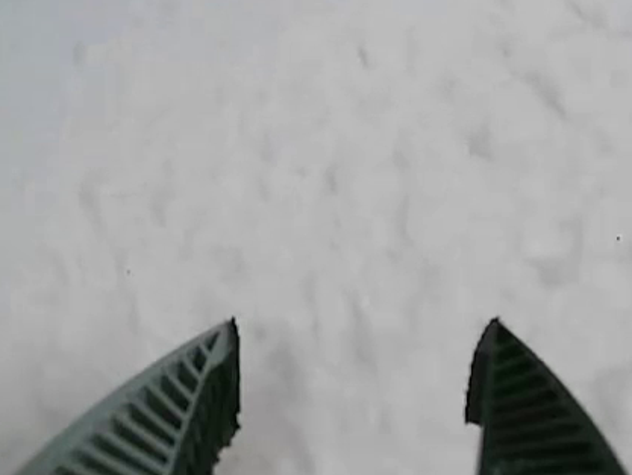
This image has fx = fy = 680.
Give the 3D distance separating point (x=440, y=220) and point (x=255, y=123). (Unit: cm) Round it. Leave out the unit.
7
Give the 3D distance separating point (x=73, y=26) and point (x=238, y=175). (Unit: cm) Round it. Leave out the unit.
10
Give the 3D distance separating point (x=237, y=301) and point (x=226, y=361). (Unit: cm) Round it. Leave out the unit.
9
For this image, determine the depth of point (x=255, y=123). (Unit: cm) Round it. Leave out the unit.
23
